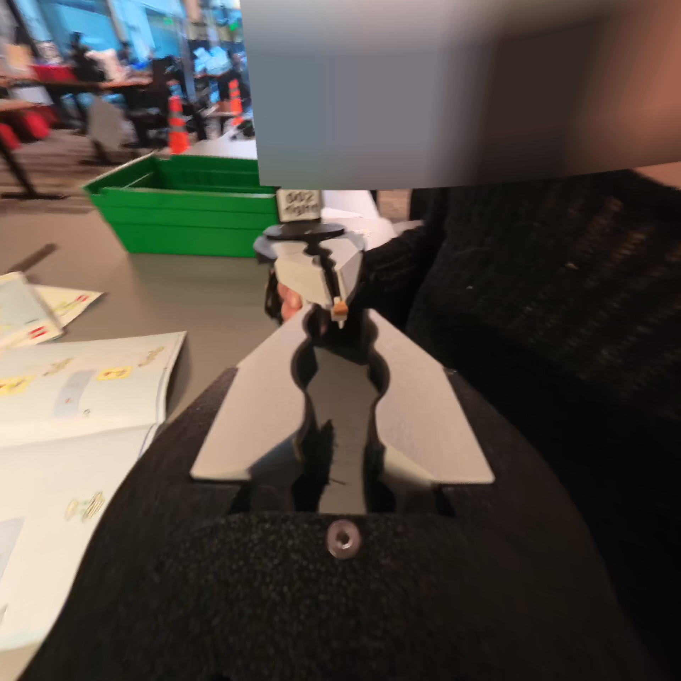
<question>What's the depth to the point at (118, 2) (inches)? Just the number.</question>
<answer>165.6</answer>
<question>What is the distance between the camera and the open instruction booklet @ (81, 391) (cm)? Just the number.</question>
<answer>25.5</answer>
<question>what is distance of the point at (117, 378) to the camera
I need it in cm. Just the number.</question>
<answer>26.7</answer>
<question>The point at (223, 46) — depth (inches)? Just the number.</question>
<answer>172.2</answer>
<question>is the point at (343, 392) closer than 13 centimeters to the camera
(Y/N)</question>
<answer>N</answer>
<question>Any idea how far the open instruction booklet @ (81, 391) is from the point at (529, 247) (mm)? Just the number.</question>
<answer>360</answer>
